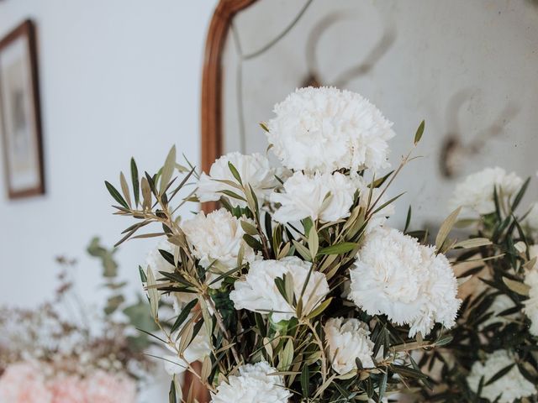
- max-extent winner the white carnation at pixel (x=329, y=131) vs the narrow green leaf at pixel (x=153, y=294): white carnation
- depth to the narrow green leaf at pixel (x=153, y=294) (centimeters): 55.2
